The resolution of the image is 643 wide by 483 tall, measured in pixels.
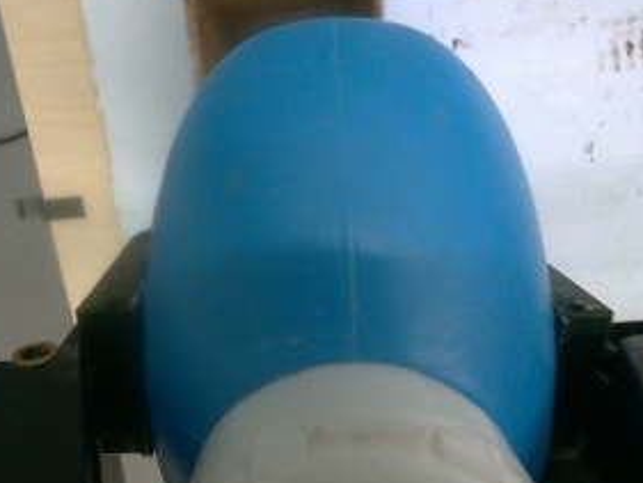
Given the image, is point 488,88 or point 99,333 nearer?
point 99,333

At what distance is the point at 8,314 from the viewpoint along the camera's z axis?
1081mm

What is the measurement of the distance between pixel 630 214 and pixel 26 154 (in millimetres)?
1043

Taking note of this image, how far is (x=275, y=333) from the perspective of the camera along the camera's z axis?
65 millimetres

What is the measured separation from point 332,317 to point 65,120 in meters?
0.444

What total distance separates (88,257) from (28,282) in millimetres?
749

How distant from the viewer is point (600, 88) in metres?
0.427

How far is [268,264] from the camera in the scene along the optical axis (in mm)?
68

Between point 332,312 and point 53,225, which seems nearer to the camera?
point 332,312

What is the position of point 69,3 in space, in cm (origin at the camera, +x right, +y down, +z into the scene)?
(-21.3, -20.2, 39.7)

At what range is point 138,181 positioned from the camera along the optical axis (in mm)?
435

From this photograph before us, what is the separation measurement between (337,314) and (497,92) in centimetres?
40.7

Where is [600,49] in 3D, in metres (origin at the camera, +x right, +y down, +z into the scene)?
(0.220, -0.153, 0.418)

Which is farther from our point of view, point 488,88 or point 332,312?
point 488,88

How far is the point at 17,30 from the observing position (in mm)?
401

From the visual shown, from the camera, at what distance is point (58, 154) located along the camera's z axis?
0.432 m

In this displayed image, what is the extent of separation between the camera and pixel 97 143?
16.95 inches

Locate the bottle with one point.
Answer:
[344,232]
